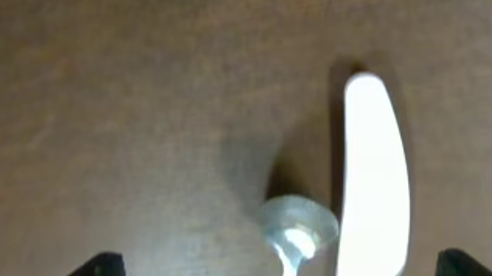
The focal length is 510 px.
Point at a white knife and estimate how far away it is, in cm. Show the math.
Position in the image: (373, 242)
Edge pixels: (342, 224), (408, 230)
Span in pixels = √((408 - 342)² + (230 - 224)²) = 66 px
True span ≈ 2.2 cm
Distance = focal length × true span / span in pixels = 510 × 2.2 / 66 = 17.0 cm
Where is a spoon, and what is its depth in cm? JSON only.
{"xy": [298, 220], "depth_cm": 16.9}
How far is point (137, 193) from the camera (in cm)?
17.5
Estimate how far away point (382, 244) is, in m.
0.17
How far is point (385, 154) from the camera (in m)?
0.16
